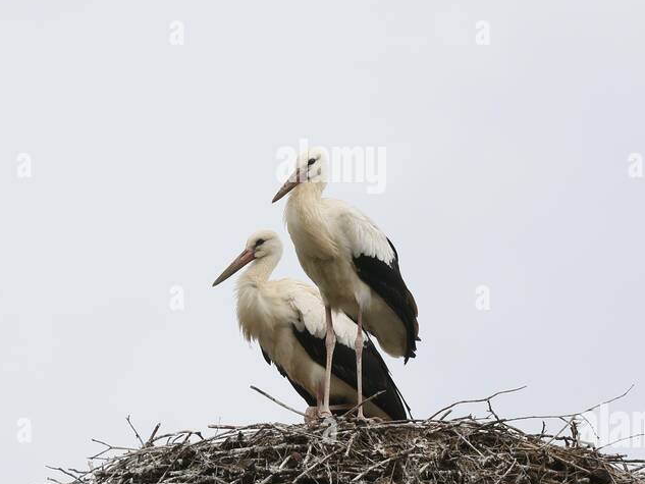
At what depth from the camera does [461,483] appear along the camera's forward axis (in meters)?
6.50

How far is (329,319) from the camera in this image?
859 cm

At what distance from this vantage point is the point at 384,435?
6.85m

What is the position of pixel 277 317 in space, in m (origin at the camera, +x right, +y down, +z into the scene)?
(-0.24, 0.40, 8.63)

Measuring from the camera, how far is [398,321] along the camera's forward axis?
8.60 m

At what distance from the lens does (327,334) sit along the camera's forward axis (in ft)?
28.2

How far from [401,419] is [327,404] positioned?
0.46 meters

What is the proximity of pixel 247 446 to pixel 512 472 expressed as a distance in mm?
1090

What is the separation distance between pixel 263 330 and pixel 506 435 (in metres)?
2.10

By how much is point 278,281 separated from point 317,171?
774 mm

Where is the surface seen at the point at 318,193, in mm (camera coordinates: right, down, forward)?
(-21, -251, 8349)

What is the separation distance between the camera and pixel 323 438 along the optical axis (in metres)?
6.67

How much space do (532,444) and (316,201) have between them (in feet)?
6.56

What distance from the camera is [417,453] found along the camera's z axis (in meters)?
6.58

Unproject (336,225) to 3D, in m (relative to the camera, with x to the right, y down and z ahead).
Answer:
(0.07, -0.08, 8.29)

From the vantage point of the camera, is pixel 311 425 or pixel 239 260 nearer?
pixel 311 425

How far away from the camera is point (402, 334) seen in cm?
871

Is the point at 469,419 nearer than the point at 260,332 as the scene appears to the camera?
Yes

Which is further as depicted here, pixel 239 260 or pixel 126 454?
pixel 239 260

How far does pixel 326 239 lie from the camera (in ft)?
26.9

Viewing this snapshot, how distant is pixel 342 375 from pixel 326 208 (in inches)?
37.2
